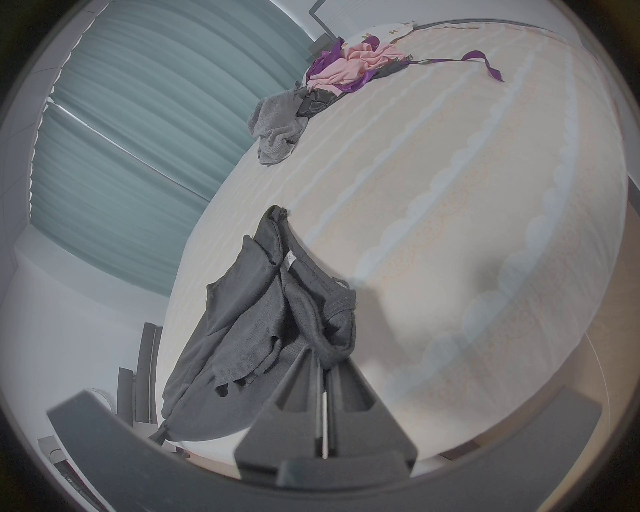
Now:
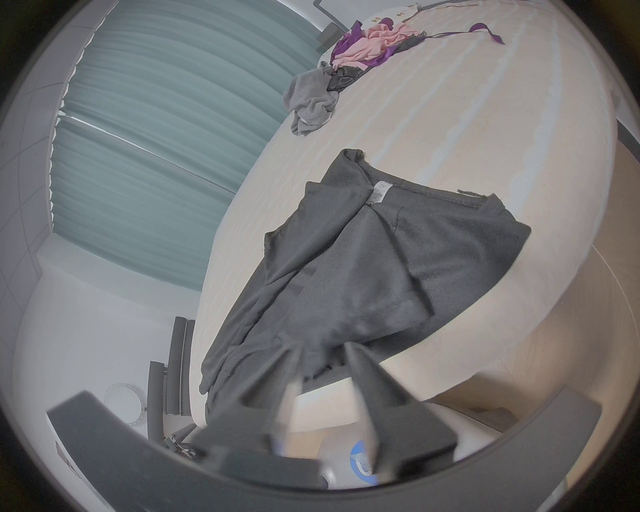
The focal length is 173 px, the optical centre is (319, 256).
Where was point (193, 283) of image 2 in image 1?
[163, 289]
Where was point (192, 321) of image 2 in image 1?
[160, 330]
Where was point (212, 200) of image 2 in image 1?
[187, 208]
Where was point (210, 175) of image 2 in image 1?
[186, 182]
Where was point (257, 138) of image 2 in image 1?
[237, 147]
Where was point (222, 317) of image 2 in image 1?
[180, 346]
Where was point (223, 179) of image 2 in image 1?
[199, 186]
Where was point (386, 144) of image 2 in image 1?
[321, 219]
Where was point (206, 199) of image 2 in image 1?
[180, 205]
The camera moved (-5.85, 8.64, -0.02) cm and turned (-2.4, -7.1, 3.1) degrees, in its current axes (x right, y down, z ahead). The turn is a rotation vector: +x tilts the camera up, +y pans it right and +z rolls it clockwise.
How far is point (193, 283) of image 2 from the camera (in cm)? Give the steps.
Match in image 1: (163, 289)
Lens distortion: too large to triangulate
Depth by eye ≈ 210.1 cm
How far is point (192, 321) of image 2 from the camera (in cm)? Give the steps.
Match in image 1: (160, 330)
Lens distortion: too large to triangulate
Depth by eye ≈ 188.4 cm
